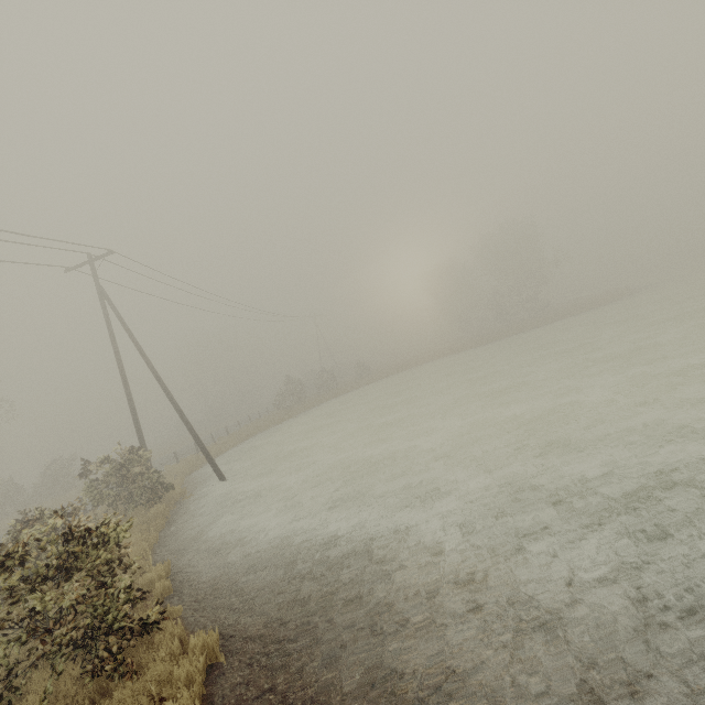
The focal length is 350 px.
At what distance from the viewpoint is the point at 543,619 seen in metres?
3.98

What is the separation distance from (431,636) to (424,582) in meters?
0.99

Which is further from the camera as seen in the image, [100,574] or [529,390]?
[529,390]

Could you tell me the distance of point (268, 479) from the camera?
14.3 meters

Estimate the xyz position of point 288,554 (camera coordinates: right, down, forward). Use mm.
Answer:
(-1355, 4249, 7410)

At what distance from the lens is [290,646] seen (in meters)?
4.79

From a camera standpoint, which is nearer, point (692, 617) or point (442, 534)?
point (692, 617)

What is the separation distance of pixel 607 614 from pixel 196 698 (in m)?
4.69

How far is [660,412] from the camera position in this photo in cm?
866

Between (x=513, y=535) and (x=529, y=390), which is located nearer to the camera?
(x=513, y=535)

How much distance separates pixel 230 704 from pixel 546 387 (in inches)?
565

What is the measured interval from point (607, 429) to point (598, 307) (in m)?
34.7

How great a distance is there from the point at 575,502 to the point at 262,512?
8252 mm

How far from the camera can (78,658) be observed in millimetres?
5312

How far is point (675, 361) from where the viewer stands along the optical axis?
12328mm

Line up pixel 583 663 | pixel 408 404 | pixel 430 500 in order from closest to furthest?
pixel 583 663
pixel 430 500
pixel 408 404

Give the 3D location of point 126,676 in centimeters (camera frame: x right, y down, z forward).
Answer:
(-315, 452, 491)

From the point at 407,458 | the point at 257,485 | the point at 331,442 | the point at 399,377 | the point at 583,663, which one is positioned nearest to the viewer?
the point at 583,663

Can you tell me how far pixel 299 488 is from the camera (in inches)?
466
